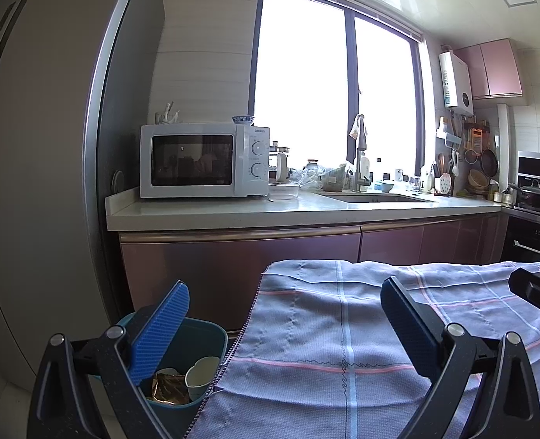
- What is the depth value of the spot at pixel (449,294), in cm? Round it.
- 33 centimetres
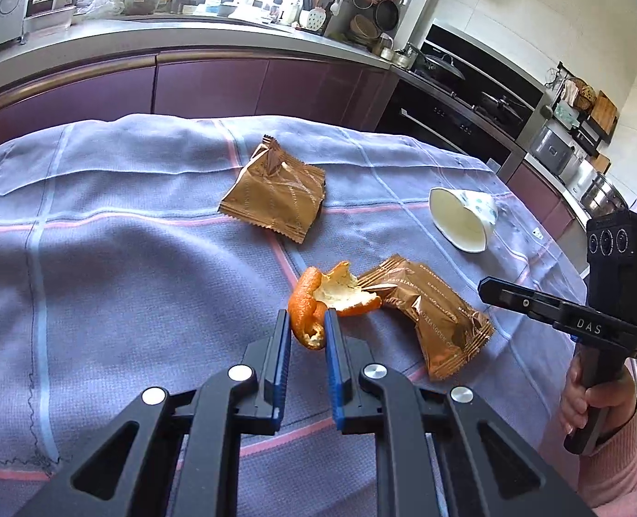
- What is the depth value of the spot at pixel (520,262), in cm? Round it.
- 33 centimetres
